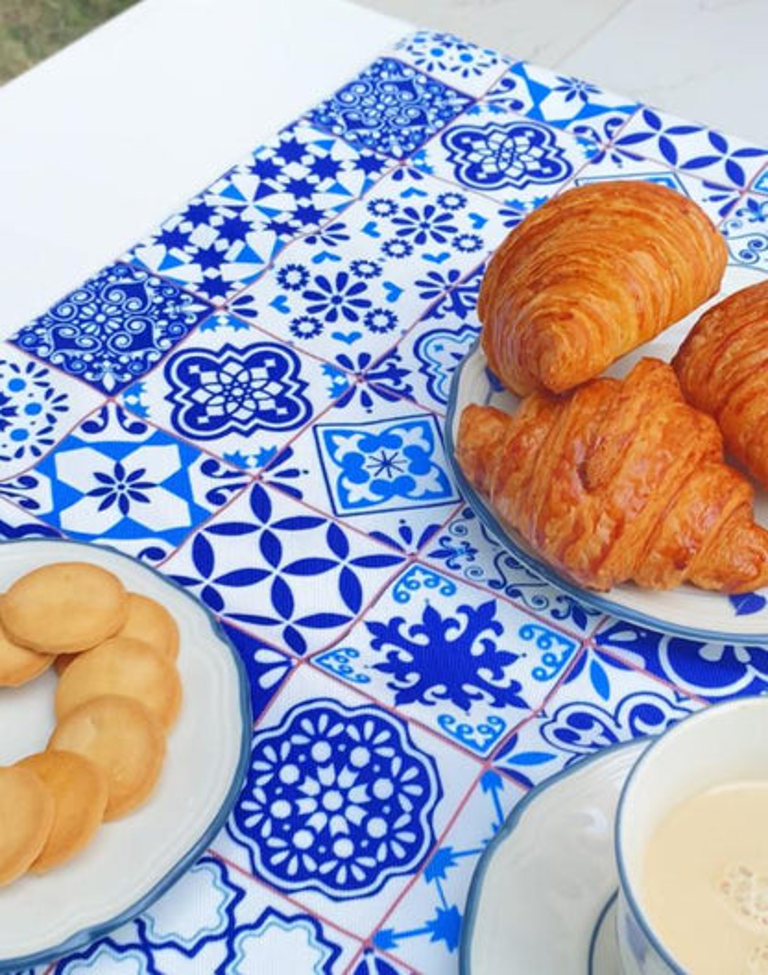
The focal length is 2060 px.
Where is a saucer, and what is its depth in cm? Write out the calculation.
Location: (551, 878)
Endpoints: (508, 974), (617, 745)
Apparent size = √((617 − 508)² + (974 − 745)²) = 254 px
Physical size ≈ 8.8 cm
Distance = focal length × physical size / apparent size = 2060 × 8.8 / 254 = 71.4 cm
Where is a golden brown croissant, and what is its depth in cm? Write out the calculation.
Location: (593, 281)
Endpoints: (484, 349), (704, 213)
Apparent size = √((704 − 484)² + (349 − 213)²) = 259 px
Physical size ≈ 10.8 cm
Distance = focal length × physical size / apparent size = 2060 × 10.8 / 259 = 85.9 cm
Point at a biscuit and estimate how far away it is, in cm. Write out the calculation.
Location: (115, 746)
Endpoints: (85, 702), (148, 794)
Apparent size = √((148 − 85)² + (794 − 702)²) = 112 px
Physical size ≈ 4.0 cm
Distance = focal length × physical size / apparent size = 2060 × 4.0 / 112 = 73.6 cm
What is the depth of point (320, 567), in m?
0.865
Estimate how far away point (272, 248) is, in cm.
103.7
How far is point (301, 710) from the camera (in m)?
0.806
